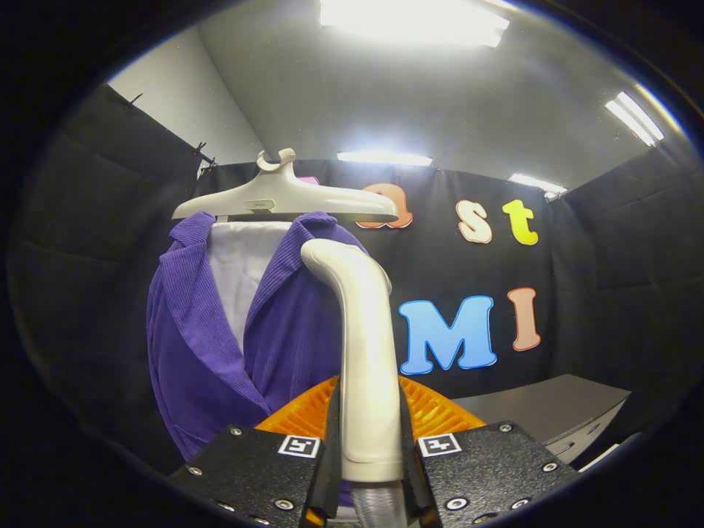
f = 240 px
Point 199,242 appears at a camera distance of 26.6cm.
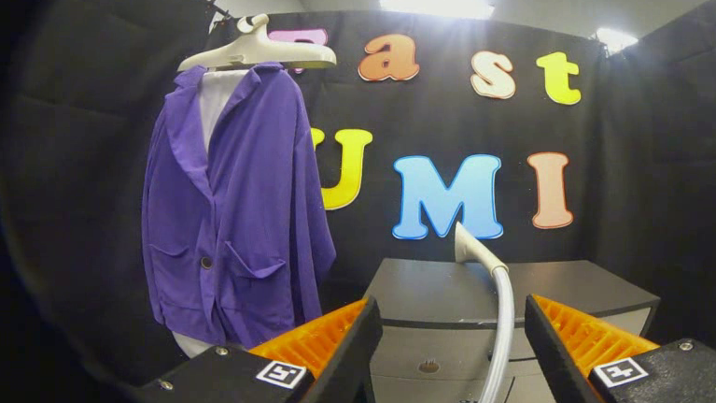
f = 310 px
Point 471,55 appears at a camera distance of 96.2cm.
